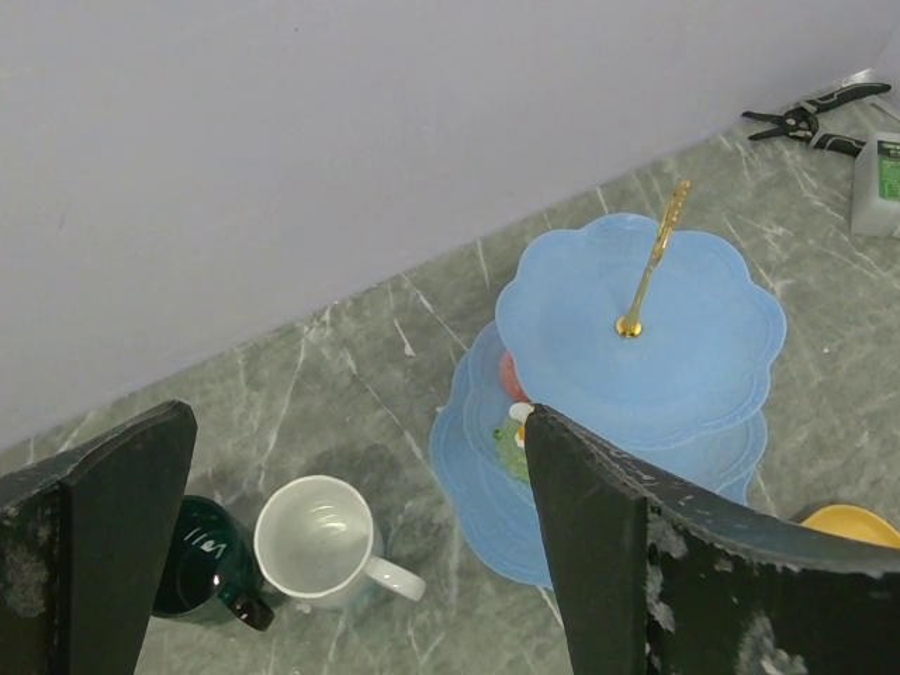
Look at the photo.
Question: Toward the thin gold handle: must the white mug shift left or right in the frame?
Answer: right

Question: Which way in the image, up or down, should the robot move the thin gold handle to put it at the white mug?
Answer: down

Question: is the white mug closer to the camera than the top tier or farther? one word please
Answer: farther

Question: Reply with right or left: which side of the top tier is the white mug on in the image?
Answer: left

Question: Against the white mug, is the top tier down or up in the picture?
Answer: up

